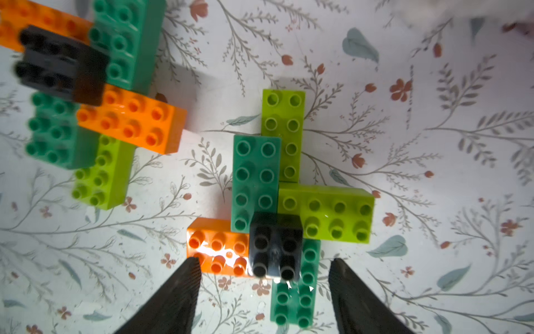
The true width of the orange brick at (134,118) is 3 centimetres.
The orange brick at (134,118) and the black lego brick at (62,67) are 4 centimetres apart.
